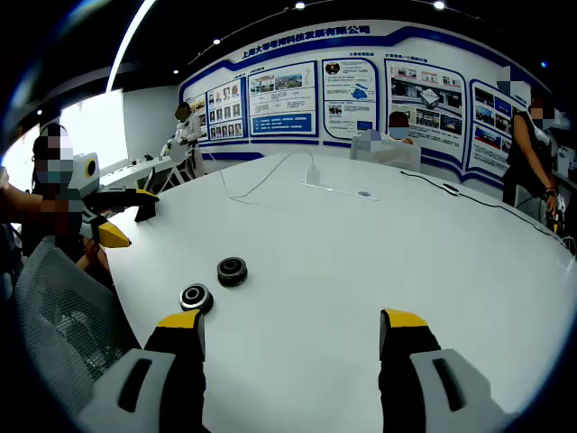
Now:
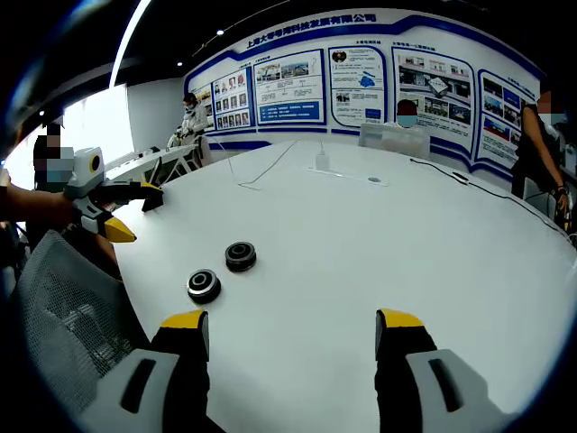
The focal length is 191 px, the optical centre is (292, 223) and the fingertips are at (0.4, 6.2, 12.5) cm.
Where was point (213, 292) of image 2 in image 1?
[206, 306]
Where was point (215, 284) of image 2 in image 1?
[208, 298]
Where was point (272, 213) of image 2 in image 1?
[264, 228]
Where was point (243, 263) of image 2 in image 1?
[235, 278]
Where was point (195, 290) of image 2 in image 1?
[188, 303]
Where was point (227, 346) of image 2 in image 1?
[223, 355]
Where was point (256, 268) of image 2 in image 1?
[248, 283]
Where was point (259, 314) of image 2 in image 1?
[251, 327]
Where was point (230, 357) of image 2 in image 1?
[226, 366]
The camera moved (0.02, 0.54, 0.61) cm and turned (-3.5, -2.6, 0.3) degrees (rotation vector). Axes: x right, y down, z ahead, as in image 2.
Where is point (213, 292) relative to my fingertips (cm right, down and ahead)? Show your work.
Match in image 1: (206, 306)
Lens distortion: too large to triangulate
Estimated depth ≈ 19.6 cm
Right of the camera ≈ -9.1 cm
Down from the camera ≈ 7.9 cm
Offset = (right, down, depth) − fingertips = (-9.1, 7.9, 19.6) − (0.4, 6.2, 12.5) = (-9.5, 1.7, 7.1) cm
Would closing now pinch that exact spot? no
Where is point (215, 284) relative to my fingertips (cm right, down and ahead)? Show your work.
Match in image 1: (208, 298)
Lens distortion: too large to triangulate
Estimated depth ≈ 20.2 cm
Right of the camera ≈ -8.9 cm
Down from the camera ≈ 7.2 cm
Offset = (right, down, depth) − fingertips = (-8.9, 7.2, 20.2) − (0.4, 6.2, 12.5) = (-9.3, 1.0, 7.7) cm
Would closing now pinch that exact spot? no
